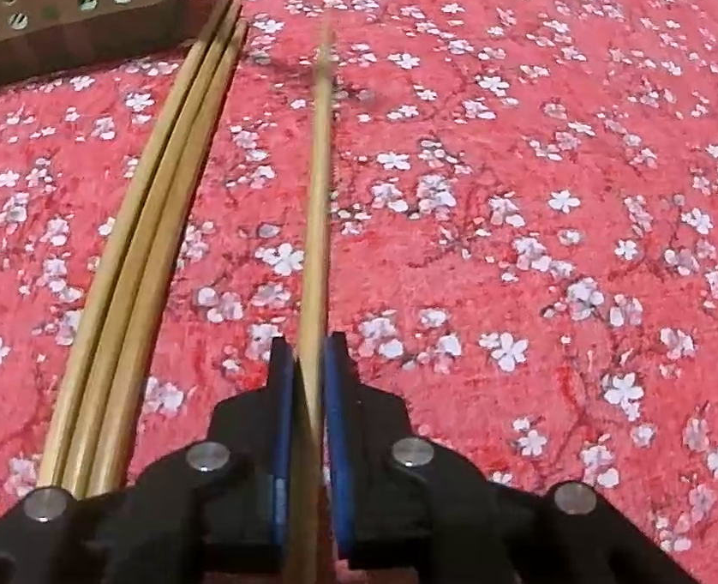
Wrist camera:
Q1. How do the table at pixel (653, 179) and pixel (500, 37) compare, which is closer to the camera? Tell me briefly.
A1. I'd say the table at pixel (653, 179).

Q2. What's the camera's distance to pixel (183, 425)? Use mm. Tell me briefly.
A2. 123 millimeters, roughly.

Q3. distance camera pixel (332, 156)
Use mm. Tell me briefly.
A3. Depth: 174 millimeters.

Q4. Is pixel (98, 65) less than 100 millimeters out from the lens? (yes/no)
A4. No

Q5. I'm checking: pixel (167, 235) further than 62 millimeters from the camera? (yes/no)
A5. Yes

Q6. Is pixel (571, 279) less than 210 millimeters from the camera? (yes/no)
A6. Yes

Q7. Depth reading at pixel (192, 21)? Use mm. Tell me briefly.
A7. About 225 millimeters.

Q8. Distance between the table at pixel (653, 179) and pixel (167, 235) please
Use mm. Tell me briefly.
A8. roughly 171 millimeters

